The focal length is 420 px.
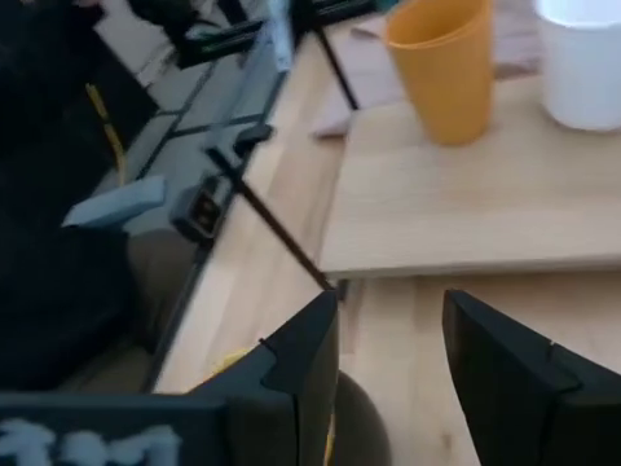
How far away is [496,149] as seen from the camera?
0.320m

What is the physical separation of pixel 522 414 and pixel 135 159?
2.893 metres

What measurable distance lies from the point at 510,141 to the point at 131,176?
2.566m

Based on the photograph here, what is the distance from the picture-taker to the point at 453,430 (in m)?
0.257

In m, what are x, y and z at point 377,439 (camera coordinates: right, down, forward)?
(0.037, 0.114, 0.227)

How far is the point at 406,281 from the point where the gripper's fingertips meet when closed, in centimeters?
23.7

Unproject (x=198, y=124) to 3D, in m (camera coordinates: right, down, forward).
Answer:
(-0.671, -0.655, 2.623)

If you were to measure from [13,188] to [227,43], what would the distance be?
0.419 m

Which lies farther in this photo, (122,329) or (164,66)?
(164,66)

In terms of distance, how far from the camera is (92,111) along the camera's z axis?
263.1 cm

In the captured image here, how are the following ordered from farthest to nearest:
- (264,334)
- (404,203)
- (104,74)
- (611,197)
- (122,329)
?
(104,74) → (122,329) → (264,334) → (404,203) → (611,197)

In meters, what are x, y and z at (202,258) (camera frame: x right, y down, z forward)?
(-0.114, 0.027, 0.462)

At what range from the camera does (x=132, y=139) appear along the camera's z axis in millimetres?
2846

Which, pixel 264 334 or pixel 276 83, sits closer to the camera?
pixel 264 334

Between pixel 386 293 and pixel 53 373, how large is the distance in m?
0.567

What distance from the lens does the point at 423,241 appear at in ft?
0.980

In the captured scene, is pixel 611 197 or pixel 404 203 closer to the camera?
pixel 611 197

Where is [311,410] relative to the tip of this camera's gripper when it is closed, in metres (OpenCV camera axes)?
(-0.021, 0.010, -0.039)

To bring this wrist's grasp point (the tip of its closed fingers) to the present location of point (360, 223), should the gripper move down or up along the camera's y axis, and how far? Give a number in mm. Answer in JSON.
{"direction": "up", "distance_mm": 27}

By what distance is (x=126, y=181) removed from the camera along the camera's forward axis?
2.555 meters

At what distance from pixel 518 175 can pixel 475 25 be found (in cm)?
10.8

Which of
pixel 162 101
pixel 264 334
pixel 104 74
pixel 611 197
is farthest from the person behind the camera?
pixel 162 101

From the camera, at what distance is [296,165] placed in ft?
1.636

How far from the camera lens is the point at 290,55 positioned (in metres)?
0.666

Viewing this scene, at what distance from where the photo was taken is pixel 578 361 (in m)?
0.063

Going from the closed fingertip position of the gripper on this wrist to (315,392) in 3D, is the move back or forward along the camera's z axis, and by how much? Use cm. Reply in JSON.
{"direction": "back", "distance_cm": 3.7}

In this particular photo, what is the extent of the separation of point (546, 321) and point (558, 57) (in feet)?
0.574
